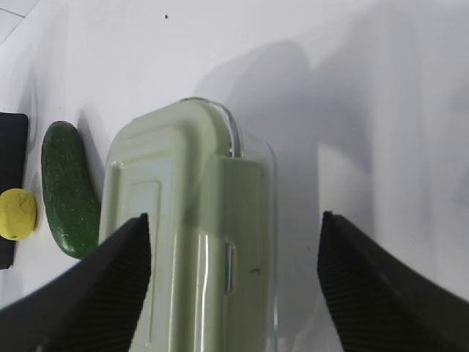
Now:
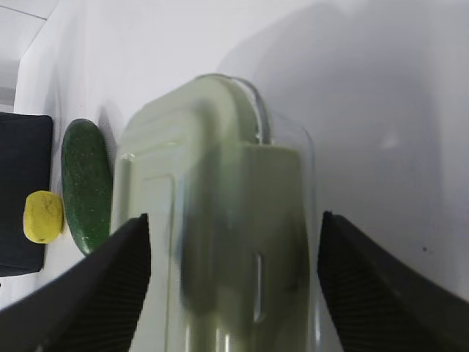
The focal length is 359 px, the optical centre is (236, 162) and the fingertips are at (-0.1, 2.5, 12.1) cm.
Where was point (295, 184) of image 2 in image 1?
[260, 189]
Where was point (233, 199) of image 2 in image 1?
[212, 201]
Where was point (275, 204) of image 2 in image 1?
[244, 205]
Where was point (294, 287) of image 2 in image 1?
[257, 271]
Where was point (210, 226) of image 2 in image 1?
[192, 224]
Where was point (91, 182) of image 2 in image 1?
[71, 182]
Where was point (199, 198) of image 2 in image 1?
[183, 201]
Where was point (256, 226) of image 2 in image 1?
[229, 223]
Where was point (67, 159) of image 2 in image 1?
[48, 160]
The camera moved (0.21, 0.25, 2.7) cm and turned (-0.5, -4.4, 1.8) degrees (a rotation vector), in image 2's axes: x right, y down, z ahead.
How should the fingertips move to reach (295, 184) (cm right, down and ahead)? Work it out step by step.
Match in image 1: (260, 189)
Lens distortion: small
Corrected for the turn = (260, 189) rotated by (0.5, 4.4, -1.8) degrees = (289, 185)
Disparity in x = 289 − 295 = -6 px, too small to triangulate
Estimated depth ≈ 11.5 cm
Right of the camera = (x − centre x) × depth ÷ focal length = (295 − 236) × 11.5 ÷ 359 = 1.9 cm
Down from the camera = (y − centre y) × depth ÷ focal length = (184 − 162) × 11.5 ÷ 359 = 0.7 cm
Offset = (right, down, depth) − fingertips = (1.9, 0.7, 11.5) − (-0.1, 2.5, 12.1) = (2.0, -1.8, -0.6) cm
Would the fingertips close on that exact spot? no
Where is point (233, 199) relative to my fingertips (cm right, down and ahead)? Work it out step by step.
Match in image 1: (212, 201)
Lens distortion: small
Corrected for the turn = (212, 201) rotated by (0.5, 4.4, -1.8) degrees = (241, 198)
Disparity in x = 241 − 233 = 8 px, too small to triangulate
Estimated depth ≈ 10.7 cm
Right of the camera = (x − centre x) × depth ÷ focal length = (233 − 236) × 10.7 ÷ 359 = -0.1 cm
Down from the camera = (y − centre y) × depth ÷ focal length = (199 − 162) × 10.7 ÷ 359 = 1.1 cm
Offset = (right, down, depth) − fingertips = (-0.1, 1.1, 10.7) − (-0.1, 2.5, 12.1) = (0.0, -1.4, -1.4) cm
Would the fingertips close on that exact spot? no
